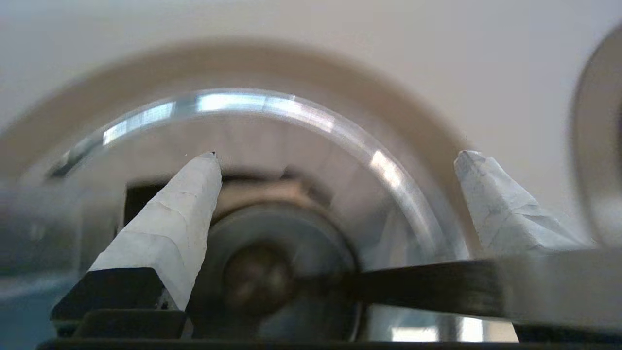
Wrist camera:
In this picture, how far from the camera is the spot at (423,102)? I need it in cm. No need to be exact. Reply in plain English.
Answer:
Seen from the camera, the spot at (423,102) lies at a depth of 19 cm.
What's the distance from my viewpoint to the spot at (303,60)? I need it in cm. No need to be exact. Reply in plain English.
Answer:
The camera sees the spot at (303,60) at a depth of 19 cm.
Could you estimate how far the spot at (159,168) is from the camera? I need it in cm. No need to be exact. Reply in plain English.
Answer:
The distance from the camera to the spot at (159,168) is 17 cm.
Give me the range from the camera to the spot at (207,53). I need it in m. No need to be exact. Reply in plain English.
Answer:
In camera coordinates, the spot at (207,53) has a depth of 0.20 m.
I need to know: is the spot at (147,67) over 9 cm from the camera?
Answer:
Yes.
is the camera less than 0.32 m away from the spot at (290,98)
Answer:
Yes.
